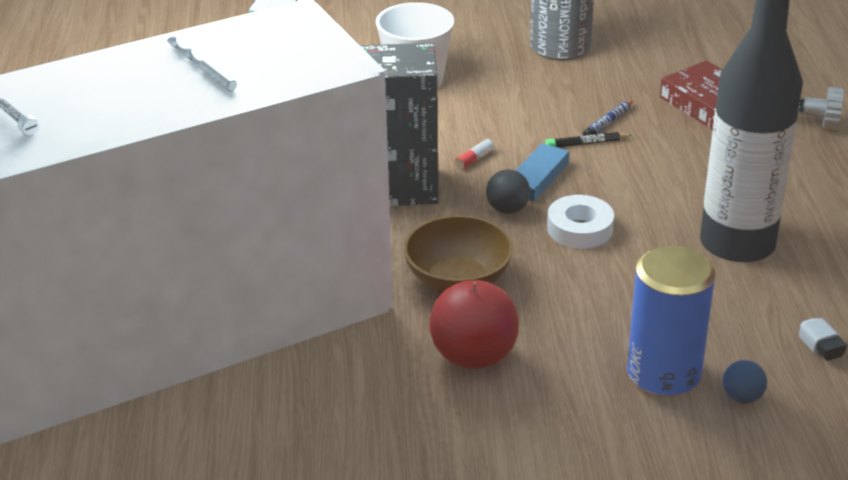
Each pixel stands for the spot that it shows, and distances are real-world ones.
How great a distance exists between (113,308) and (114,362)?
0.058m

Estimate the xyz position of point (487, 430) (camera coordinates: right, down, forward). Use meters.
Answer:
(0.054, 0.163, 1.228)

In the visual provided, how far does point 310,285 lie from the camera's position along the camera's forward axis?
1.295 meters

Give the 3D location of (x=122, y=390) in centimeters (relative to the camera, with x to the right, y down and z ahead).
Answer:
(-26.4, 13.2, 125.5)

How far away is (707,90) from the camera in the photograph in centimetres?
162.6

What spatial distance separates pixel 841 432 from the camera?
1221mm

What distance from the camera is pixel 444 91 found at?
1.686 meters

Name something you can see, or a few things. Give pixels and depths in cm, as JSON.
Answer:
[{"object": "can", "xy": [670, 320], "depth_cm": 120.4}]

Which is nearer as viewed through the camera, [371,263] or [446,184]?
[371,263]

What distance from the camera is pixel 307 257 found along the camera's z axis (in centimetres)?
127.5

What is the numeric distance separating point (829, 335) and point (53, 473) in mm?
690

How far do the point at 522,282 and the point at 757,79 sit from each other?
294mm

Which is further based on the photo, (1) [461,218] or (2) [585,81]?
(2) [585,81]

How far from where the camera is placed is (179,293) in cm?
122.8

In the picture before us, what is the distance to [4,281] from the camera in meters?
1.138

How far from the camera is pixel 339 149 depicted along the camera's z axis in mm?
1228

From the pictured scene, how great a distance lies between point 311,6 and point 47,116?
0.900ft

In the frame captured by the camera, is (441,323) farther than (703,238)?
No
